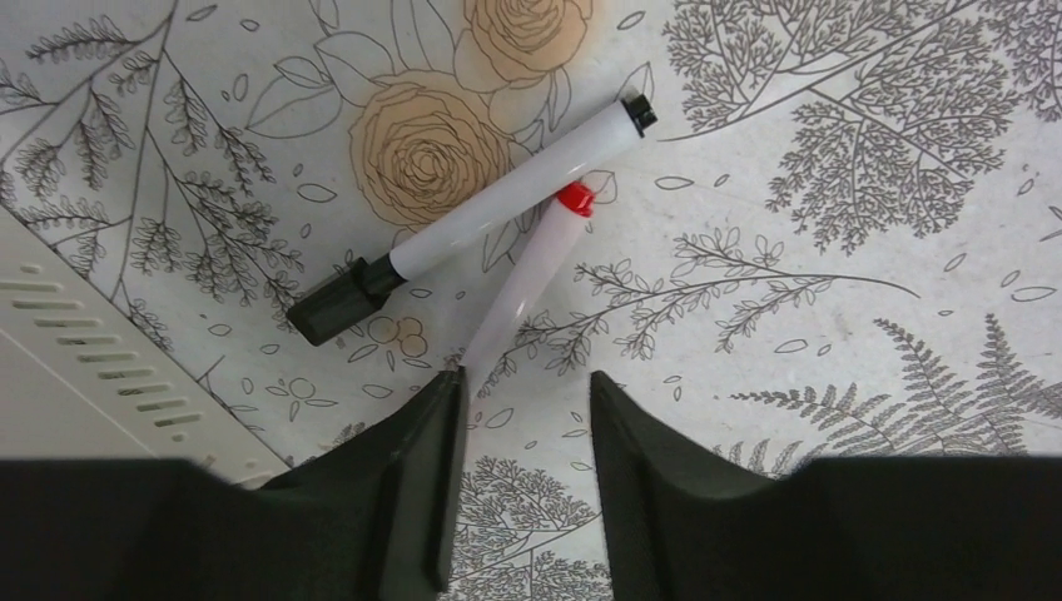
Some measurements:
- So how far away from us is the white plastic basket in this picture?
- Looks like 140 millimetres.
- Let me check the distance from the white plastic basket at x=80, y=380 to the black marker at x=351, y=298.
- 76 millimetres or so.
